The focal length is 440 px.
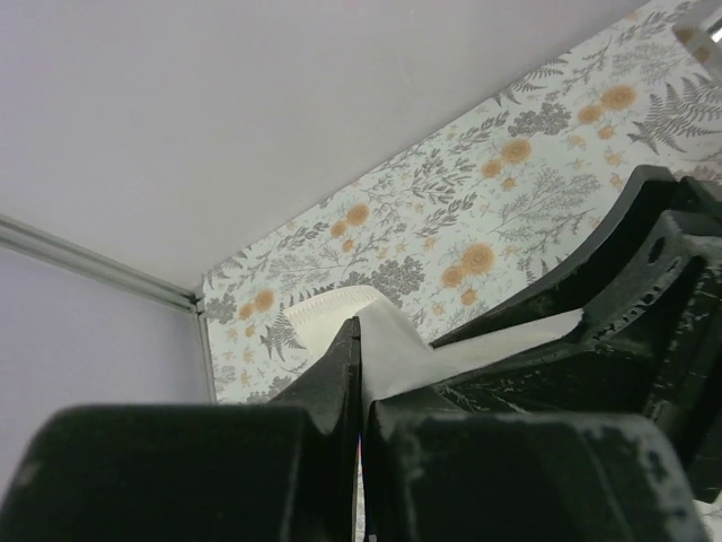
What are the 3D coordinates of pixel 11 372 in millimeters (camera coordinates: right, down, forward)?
(-436, 122, 535)

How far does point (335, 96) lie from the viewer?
619mm

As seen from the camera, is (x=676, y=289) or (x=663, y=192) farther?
(x=663, y=192)

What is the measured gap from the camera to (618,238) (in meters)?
0.157

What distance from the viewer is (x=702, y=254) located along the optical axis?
0.105m

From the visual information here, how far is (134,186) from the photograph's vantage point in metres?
0.636

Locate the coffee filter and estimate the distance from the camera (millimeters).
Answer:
[397,344], 118 millimeters

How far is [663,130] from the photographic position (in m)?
0.552

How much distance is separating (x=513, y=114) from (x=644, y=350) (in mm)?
610

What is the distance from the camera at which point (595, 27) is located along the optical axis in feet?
2.114

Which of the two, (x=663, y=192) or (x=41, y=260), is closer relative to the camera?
(x=663, y=192)

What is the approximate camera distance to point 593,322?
0.133 meters

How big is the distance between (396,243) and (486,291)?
161 millimetres

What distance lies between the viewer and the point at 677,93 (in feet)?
1.837

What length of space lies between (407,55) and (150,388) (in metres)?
0.638

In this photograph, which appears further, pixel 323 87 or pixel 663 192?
pixel 323 87

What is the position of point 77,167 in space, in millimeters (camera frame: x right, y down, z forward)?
(-386, -139, 581)

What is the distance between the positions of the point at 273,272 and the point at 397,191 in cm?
25.5
